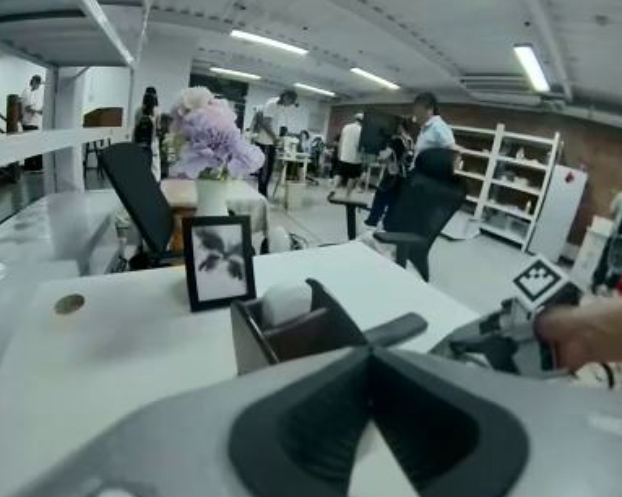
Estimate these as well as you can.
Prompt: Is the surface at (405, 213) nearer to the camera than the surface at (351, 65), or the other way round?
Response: the surface at (405, 213)

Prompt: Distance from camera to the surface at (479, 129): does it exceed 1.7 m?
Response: yes

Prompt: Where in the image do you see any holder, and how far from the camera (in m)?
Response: (294, 330), 0.25 m

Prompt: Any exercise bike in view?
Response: no

